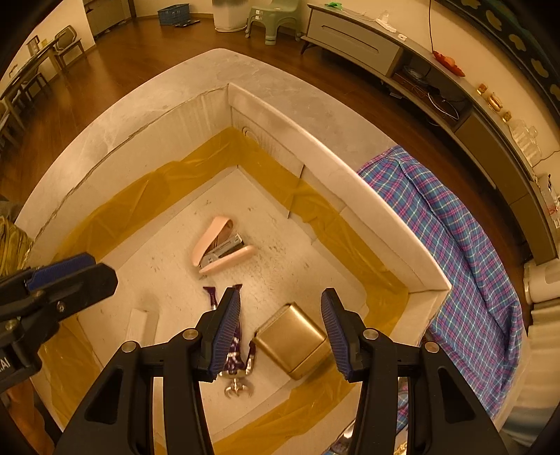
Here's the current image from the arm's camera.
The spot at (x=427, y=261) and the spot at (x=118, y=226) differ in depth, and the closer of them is the spot at (x=427, y=261).
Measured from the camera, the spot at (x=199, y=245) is twenty centimetres away.
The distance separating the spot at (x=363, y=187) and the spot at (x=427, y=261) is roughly six centimetres.
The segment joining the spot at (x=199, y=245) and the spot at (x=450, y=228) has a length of thirty-four centimetres.
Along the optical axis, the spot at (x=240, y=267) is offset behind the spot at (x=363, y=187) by ten centimetres.
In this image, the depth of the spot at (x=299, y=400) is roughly fourteen centimetres.
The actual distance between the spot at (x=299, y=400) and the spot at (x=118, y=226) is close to twenty-two centimetres.
